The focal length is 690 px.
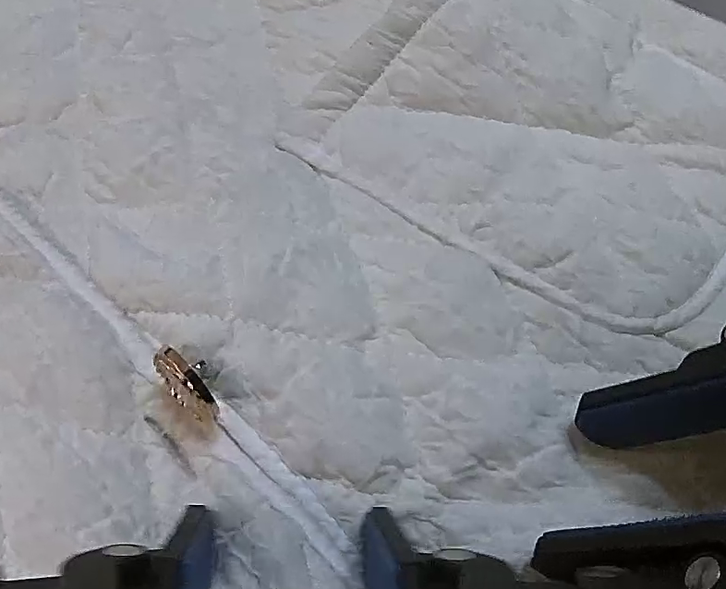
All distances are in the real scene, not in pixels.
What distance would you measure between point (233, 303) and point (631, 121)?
0.511ft

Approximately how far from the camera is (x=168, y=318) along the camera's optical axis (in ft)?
0.586

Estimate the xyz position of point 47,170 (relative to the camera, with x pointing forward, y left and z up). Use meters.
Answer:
(0.211, 0.103, 0.043)

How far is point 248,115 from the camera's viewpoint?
0.753ft

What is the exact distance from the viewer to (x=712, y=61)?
0.844 ft

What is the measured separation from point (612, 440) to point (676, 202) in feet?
0.321

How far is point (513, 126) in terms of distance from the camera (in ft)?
0.742

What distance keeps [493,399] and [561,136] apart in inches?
4.03

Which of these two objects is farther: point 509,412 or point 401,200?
point 401,200

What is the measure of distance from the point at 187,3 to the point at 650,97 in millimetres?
192

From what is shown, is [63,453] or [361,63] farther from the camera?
[361,63]

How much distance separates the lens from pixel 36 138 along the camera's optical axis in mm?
220

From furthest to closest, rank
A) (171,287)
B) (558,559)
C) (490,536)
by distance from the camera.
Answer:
(171,287)
(490,536)
(558,559)

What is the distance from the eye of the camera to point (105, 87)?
9.38 inches

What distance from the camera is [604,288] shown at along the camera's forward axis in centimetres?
19.5

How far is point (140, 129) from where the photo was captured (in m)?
0.224

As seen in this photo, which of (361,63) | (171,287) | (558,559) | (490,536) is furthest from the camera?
(361,63)

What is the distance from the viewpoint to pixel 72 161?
0.213m

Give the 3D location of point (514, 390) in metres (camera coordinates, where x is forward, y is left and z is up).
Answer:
(0.175, -0.039, -0.024)

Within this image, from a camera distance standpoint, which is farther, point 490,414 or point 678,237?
point 678,237

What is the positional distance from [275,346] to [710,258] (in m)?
0.141

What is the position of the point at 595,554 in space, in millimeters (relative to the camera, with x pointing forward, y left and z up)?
(124, -46, -49)

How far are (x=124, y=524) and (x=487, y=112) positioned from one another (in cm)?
17.1
